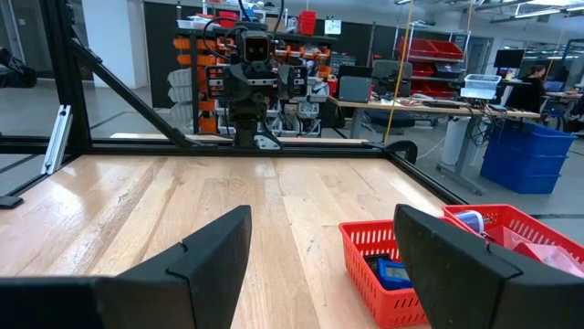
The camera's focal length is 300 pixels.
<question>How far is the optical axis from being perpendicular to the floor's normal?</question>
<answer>About 21 degrees.</answer>
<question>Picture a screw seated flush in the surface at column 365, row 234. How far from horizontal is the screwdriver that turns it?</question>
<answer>About 10 degrees.</answer>
